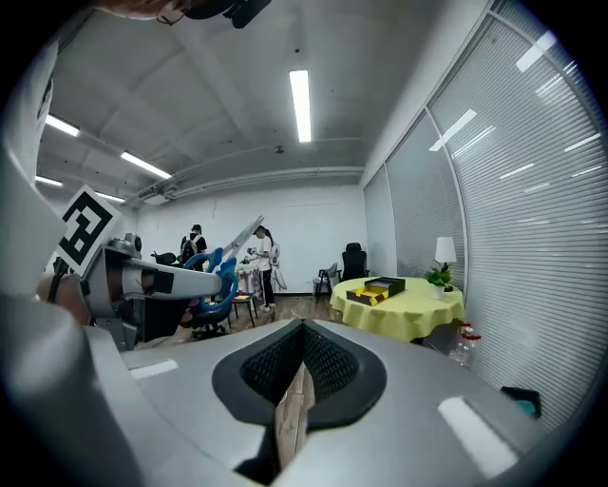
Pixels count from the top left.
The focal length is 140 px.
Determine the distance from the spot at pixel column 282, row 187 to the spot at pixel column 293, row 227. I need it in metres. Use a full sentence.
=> The real-world distance between the spot at pixel column 282, row 187 and the spot at pixel column 293, row 227 is approximately 1.06 meters.
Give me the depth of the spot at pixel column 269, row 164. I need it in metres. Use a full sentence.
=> The photo places the spot at pixel column 269, row 164 at a depth of 3.25 meters.
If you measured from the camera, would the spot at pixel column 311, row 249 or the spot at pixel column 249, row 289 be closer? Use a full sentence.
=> Of the spot at pixel column 311, row 249 and the spot at pixel column 249, row 289, the lower depth value goes to the spot at pixel column 249, row 289.
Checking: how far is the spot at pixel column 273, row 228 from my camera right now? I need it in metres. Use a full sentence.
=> The photo places the spot at pixel column 273, row 228 at a depth of 3.37 meters.
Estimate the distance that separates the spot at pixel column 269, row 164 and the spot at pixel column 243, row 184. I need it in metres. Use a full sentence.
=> The distance from the spot at pixel column 269, row 164 to the spot at pixel column 243, row 184 is 0.82 meters.
